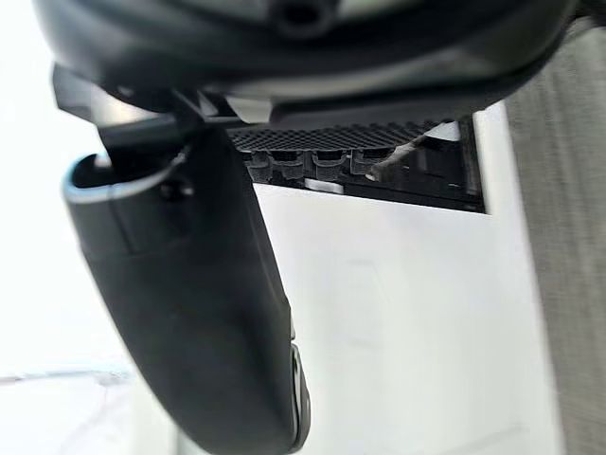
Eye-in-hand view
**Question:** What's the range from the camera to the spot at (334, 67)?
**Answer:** ~1.9 inches

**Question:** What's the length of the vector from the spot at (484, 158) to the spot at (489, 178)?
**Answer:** ~2.0 inches

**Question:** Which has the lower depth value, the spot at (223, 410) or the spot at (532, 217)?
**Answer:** the spot at (223, 410)

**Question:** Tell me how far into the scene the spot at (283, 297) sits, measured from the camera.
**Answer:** ~3.1 inches

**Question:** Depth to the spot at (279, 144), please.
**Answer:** ~3.3 inches

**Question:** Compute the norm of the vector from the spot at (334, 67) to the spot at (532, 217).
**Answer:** ~32.0 inches

